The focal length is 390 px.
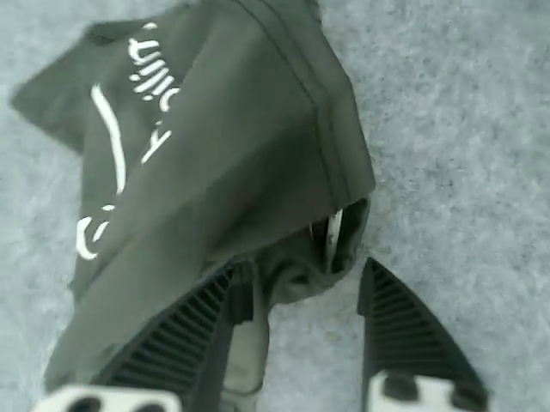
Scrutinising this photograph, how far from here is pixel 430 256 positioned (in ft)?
0.634

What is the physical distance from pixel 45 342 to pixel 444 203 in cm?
25.0

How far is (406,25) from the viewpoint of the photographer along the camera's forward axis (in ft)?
0.613

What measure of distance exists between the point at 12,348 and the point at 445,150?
0.942 feet

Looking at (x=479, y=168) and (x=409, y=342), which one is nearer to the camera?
(x=409, y=342)

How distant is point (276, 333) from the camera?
21.3cm

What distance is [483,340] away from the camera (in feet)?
0.628

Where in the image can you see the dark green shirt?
[214,137]

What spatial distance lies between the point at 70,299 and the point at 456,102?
24.3cm

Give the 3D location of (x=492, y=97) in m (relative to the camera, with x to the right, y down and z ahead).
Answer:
(0.102, -0.051, 0.181)

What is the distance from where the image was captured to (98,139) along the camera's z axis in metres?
0.203

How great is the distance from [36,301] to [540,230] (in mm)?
285

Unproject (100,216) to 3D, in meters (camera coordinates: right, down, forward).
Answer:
(-0.092, 0.005, 0.206)

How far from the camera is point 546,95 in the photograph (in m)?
0.176

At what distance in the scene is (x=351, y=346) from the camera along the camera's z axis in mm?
206

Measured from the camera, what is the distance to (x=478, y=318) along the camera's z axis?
0.191 metres

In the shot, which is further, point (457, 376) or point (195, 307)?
point (195, 307)

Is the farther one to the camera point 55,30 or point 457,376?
point 55,30
